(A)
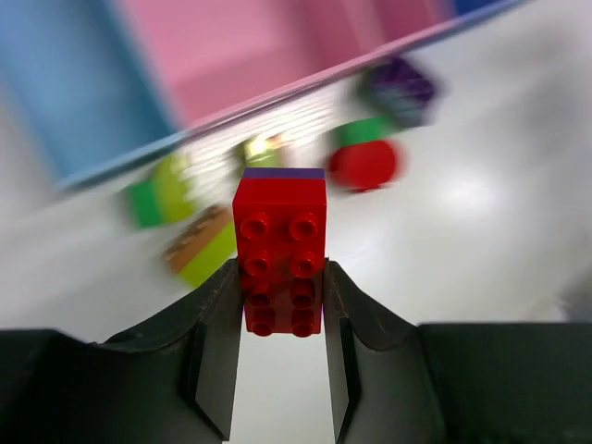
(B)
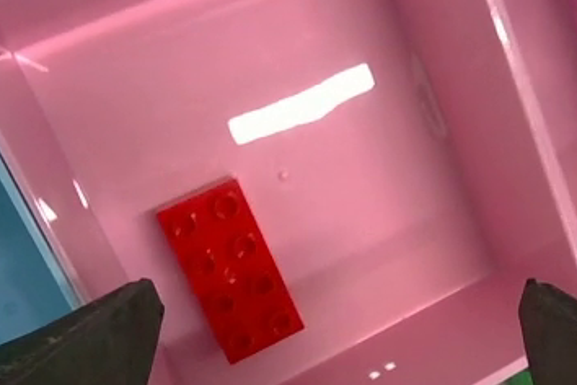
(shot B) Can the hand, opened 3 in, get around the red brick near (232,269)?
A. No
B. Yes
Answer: B. Yes
